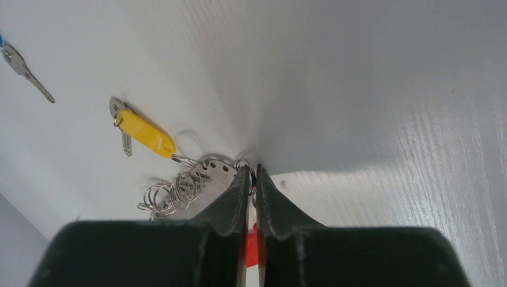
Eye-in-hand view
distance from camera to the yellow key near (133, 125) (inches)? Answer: 7.0 in.
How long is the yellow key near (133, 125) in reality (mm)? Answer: 48 mm.
